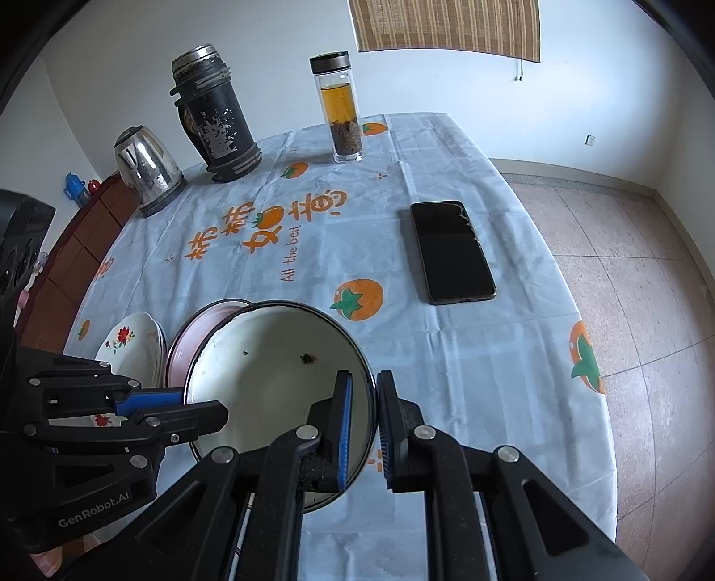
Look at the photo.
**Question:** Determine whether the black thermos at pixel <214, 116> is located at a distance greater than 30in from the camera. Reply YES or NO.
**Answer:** NO

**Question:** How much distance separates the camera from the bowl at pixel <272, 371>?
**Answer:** Roughly 6.3in.

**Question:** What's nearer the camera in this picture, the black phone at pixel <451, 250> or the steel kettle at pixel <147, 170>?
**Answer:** That's the black phone.

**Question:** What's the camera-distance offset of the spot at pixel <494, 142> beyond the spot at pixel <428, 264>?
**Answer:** The spot at pixel <494, 142> is 49.0in farther back.

